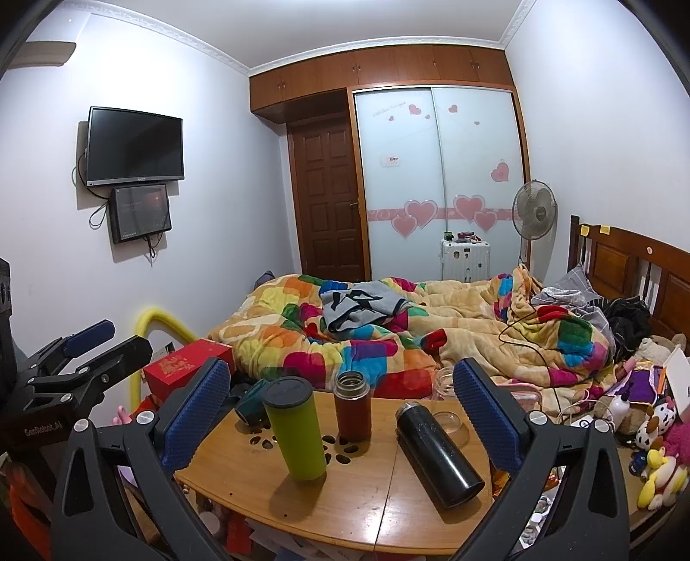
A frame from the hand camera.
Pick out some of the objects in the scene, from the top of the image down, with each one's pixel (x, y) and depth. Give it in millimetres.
electric fan: [534, 209]; 1410 mm
white suitcase: [468, 262]; 1747 mm
colorful blanket: [280, 329]; 884 mm
red box: [173, 371]; 622 mm
red thermos bottle: [351, 391]; 386 mm
green tumbler: [289, 401]; 285 mm
black bottle: [454, 480]; 255 mm

